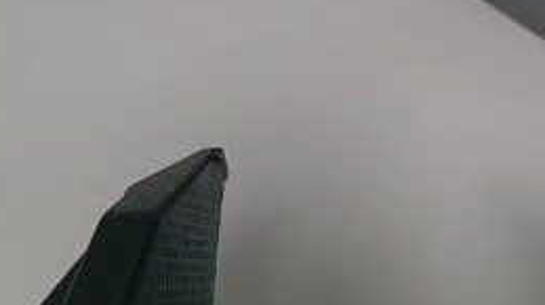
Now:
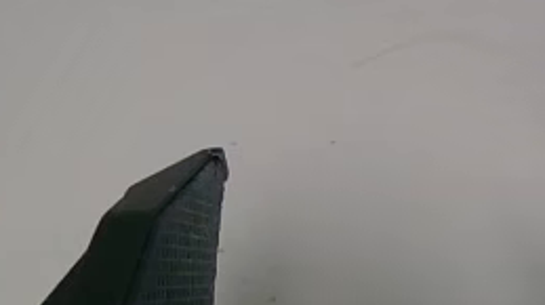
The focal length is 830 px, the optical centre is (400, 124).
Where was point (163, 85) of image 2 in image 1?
[9, 16]
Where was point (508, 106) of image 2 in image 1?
[376, 10]
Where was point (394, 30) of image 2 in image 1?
out of view
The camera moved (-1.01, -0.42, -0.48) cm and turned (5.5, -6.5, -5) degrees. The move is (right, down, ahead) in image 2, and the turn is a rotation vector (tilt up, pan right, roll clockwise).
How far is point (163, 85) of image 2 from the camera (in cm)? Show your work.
Same point in image 1: (9, 16)
Lens distortion: small
Corrected for the turn = (9, 16) rotated by (-5.5, 6.5, 5) degrees = (128, 71)
Shift in x = 128 - 163 = -35 px
Pixels from centre = 128 - 400 = -272 px
Depth = (focal length * move right - pixels from centre * move ahead) / shift = (830 * (-1.01) - (-272) * (-0.48)) / (-35) = (-838.3 - 130.56) / (-35) = -968.86 / (-35) = 27.7 cm
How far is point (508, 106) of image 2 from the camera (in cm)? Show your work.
Same point in image 1: (376, 10)
Lens distortion: small
Corrected for the turn = (376, 10) rotated by (-5.5, 6.5, 5) degrees = (477, 93)
Shift in x = 477 - 508 = -31 px
Pixels from centre = 477 - 400 = 77 px
Depth = (focal length * move right - pixels from centre * move ahead) / shift = (830 * (-1.01) - 77 * (-0.48)) / (-31) = (-838.3 - (-36.96)) / (-31) = -801.34 / (-31) = 25.8 cm
